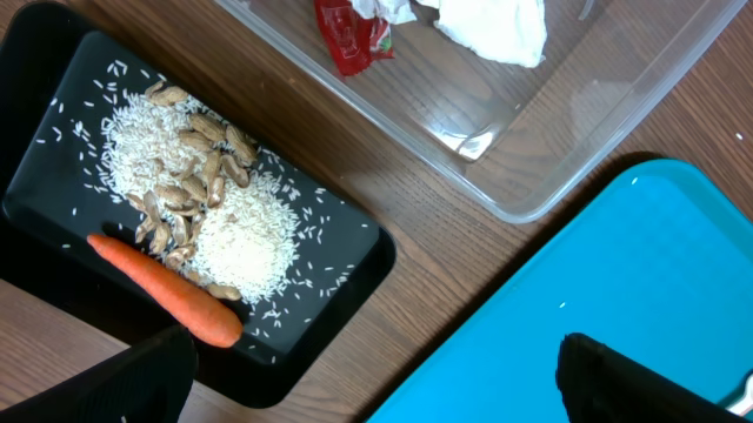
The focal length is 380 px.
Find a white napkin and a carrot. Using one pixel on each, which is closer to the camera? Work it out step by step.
White napkin: pixel (498, 27), depth ≈ 24.9 cm
Carrot: pixel (200, 311), depth ≈ 29.5 cm
Depths: 24.9 < 29.5
Closer to the camera: white napkin
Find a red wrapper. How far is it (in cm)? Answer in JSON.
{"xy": [357, 35], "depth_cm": 22.7}
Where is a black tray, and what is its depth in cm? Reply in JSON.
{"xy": [59, 53], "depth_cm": 24.9}
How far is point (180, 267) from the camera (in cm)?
30.1
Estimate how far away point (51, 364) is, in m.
0.334
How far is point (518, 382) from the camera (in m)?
0.352
